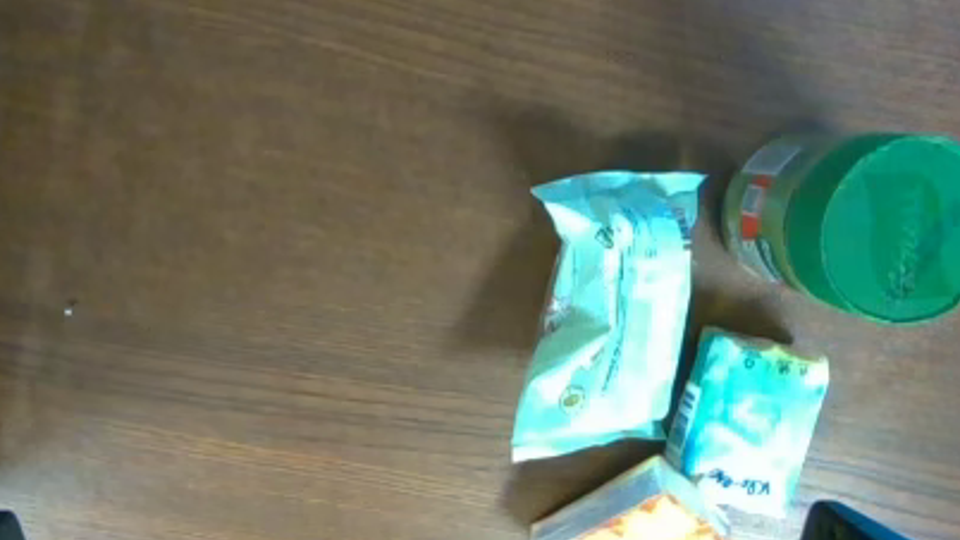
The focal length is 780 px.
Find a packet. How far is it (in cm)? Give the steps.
Location: (595, 402)
Opposite edges: (596, 445), (619, 173)
Apparent size = √((619 - 596)² + (445 - 173)²) = 273 px
Real size ≈ 11.2 cm
Depth = focal length · real size / apparent size = 780 · 11.2 / 273 = 32.0 cm
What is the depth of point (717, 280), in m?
0.353
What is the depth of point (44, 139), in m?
0.329
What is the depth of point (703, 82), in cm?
33.8
